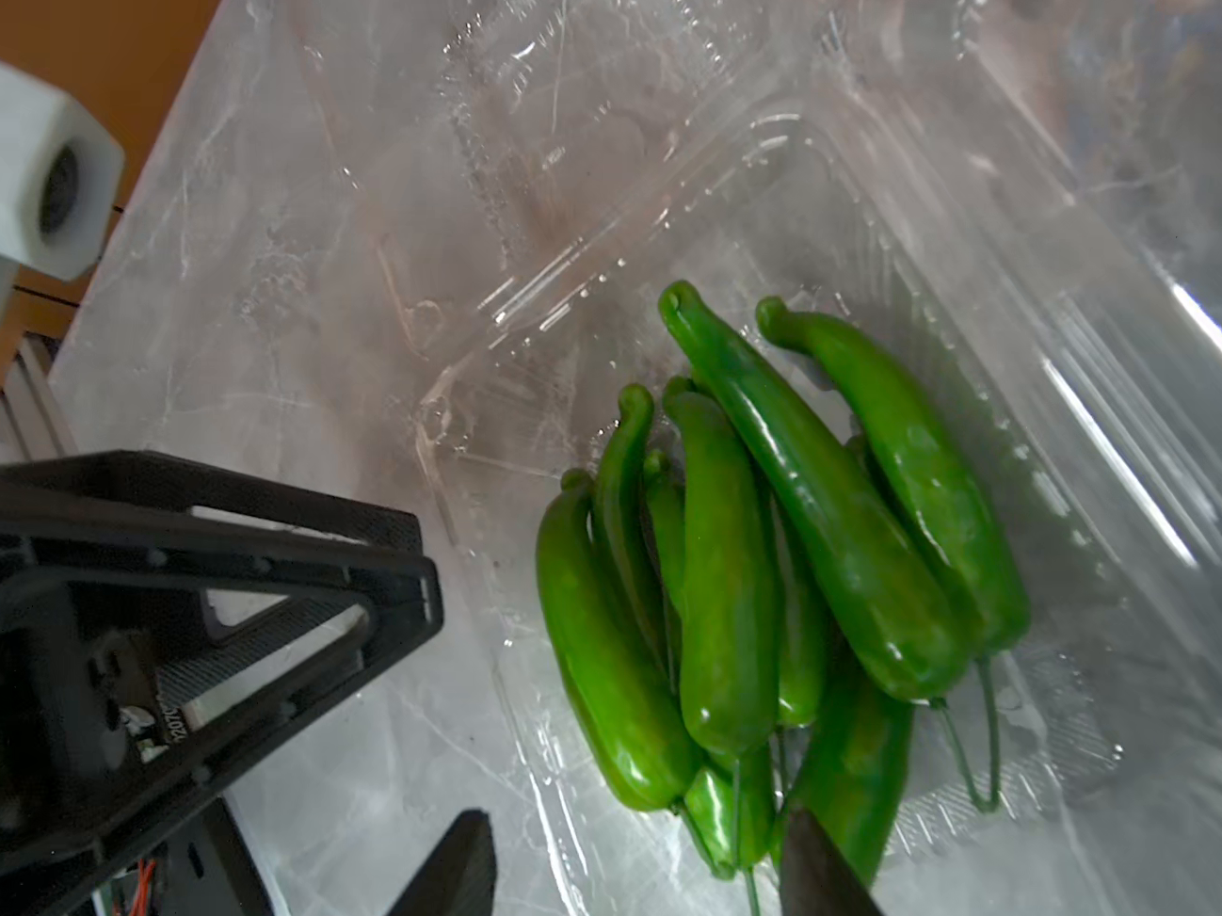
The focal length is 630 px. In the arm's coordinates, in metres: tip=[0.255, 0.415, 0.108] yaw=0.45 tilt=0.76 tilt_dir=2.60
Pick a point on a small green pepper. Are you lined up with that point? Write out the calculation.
Small green pepper: at (630, 718)
Going straight down, the gripper lands at: (743, 768)
Gap right in the image ≈ -0.022 m
Gap up in the image ≈ 0.009 m
Image right, in the arm's axes = (cos(yaw), sin(yaw)) = (cos(0.45), sin(0.45)) = (0.900, 0.435)
Image up, in the arm's axes = (-sin(yaw), cos(yaw)) = (-0.435, 0.900)
Move = gap right * image right + gap up * image up = -0.022 * (0.900, 0.435) + 0.009 * (-0.435, 0.900) = (-0.024, -0.001) m
Target = tip + move = (0.255, 0.415) + (-0.024, -0.001) = (0.231, 0.414) m
Length of the move = sqrt((-0.024)^2 + (-0.001)^2) = 0.024 m
Lined up (within 0.02 m)? 0.024 >= 0.02, so no
